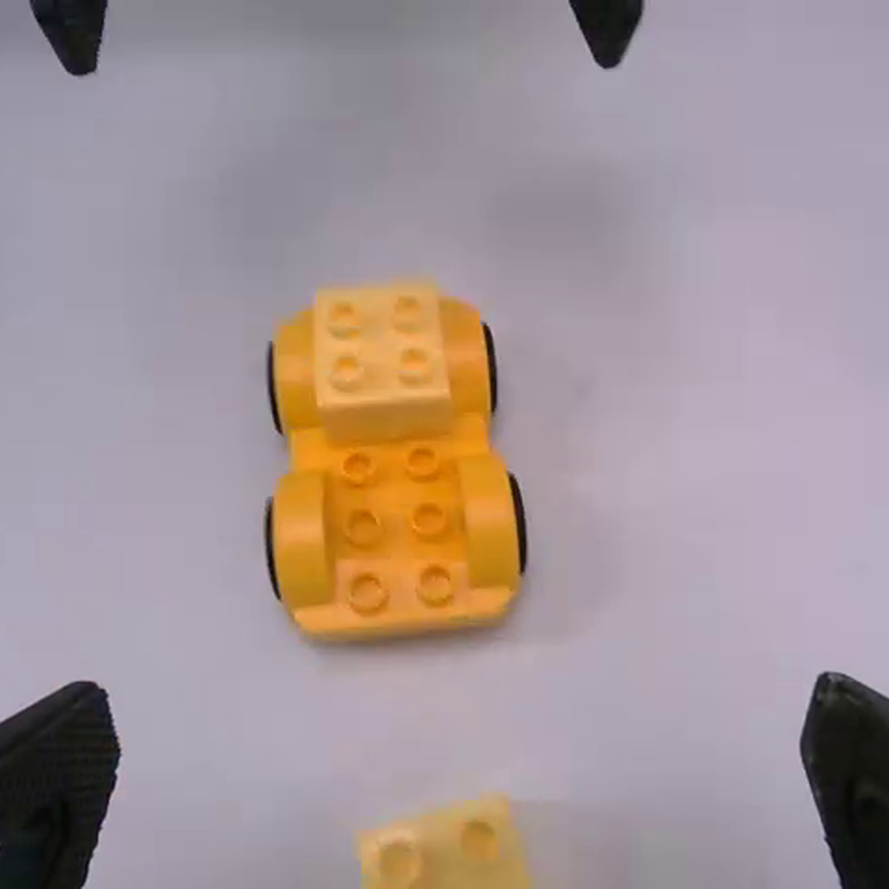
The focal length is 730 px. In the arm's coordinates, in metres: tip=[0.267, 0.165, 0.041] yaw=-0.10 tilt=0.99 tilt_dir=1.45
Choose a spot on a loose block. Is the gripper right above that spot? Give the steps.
Loose block: pixel (445, 849)
Going straight down, the gripper lands at: (449, 790)
Error right in the picture ≈ -0.002 m
Error up in the picture ≈ -0.012 m
Picture right, in the arm's axes = (cos(yaw), sin(yaw)) = (cos(-0.10), sin(-0.10)) = (0.995, -0.100)
Picture up, in the arm's axes = (-sin(yaw), cos(yaw)) = (0.100, 0.995)
Move = error right * picture right + error up * picture up = -0.002 * (0.995, -0.100) + (-0.012) * (0.100, 0.995) = (-0.003, -0.012) m
Goal = tip + move = (0.267, 0.165) + (-0.003, -0.012) = (0.264, 0.153) m
Length of the move = sqrt((-0.003)^2 + (-0.012)^2) = 0.012 m
Lined up (within 0.02 m)? 0.012 < 0.02, so yes
